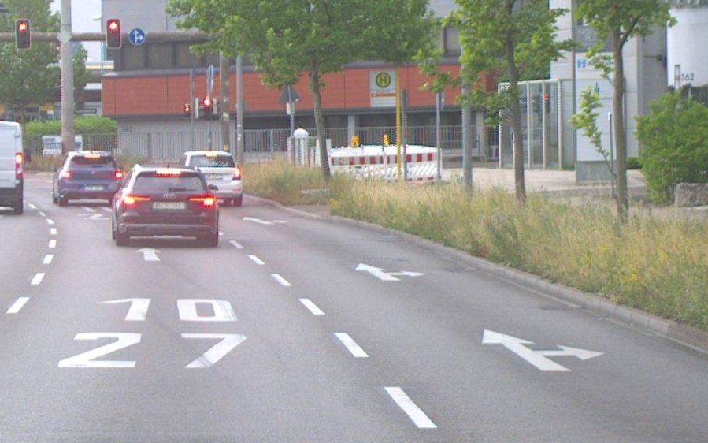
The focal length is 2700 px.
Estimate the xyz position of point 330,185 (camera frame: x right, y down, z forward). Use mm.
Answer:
(-636, -977, 73319)

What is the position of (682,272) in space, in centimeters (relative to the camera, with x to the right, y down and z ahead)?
(353, 54, 2924)

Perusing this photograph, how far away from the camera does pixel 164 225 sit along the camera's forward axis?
45659 mm

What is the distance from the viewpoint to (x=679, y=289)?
93.3ft

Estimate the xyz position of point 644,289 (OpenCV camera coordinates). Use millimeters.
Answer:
(3212, 751, 29963)

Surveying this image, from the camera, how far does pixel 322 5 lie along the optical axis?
241 ft

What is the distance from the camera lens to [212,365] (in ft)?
71.0

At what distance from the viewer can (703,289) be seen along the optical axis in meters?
27.3

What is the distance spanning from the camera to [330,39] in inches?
2833

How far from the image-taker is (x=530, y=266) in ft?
124

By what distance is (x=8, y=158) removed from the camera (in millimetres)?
63521

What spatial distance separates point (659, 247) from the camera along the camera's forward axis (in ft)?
107
